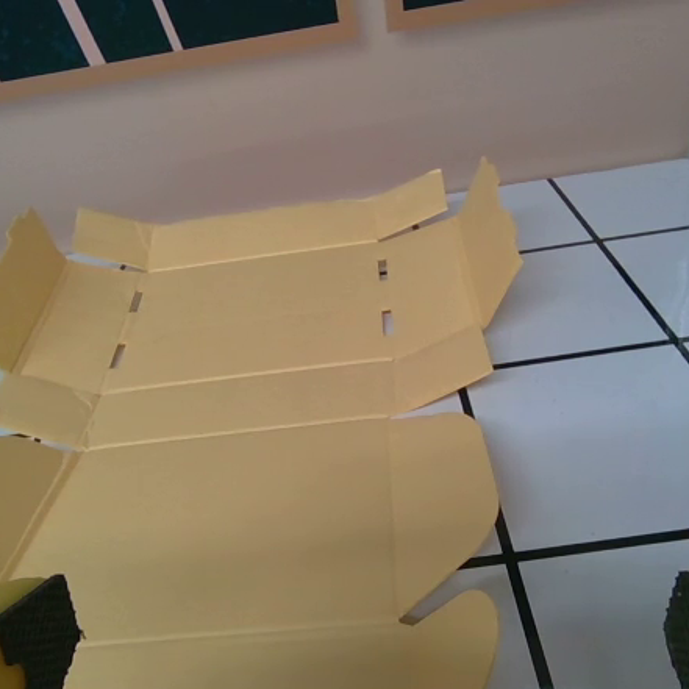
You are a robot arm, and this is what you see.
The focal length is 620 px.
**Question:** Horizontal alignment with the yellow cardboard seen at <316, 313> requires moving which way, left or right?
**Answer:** left

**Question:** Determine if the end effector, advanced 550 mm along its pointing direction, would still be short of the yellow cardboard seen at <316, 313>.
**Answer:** no

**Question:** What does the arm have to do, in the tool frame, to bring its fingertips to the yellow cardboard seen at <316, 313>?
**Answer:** left: 24 mm, then down: 42 mm, then forward: 242 mm

